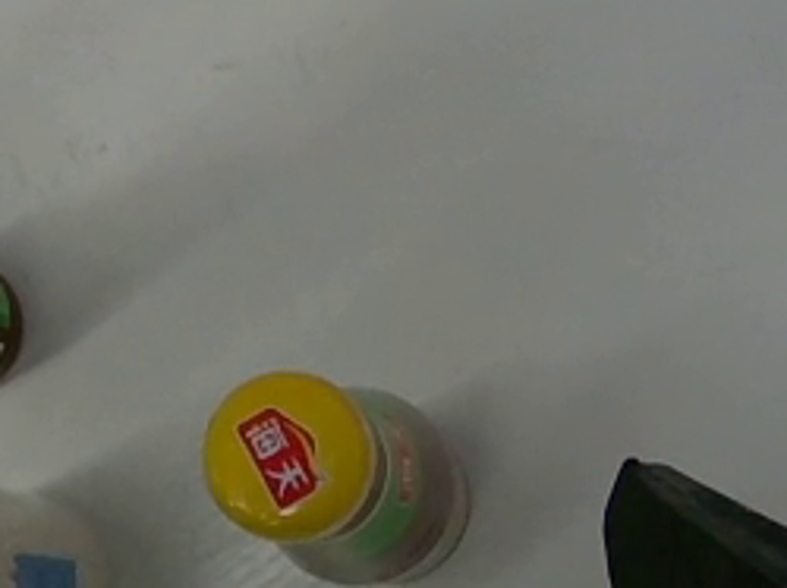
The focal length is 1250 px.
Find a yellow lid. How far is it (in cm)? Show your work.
Position in the image: (291, 457)
Opposite edges: (229, 396), (349, 517)
Size in pixels = sqrt((349 - 229)^2 + (517 - 396)^2) = 170 px
Actual size ≈ 3.3 cm
Distance = focal length * actual size / size in pixels = 1250 * 3.3 / 170 = 24.3 cm
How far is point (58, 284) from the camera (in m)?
0.461
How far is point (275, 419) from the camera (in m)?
0.240
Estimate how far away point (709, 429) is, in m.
0.397
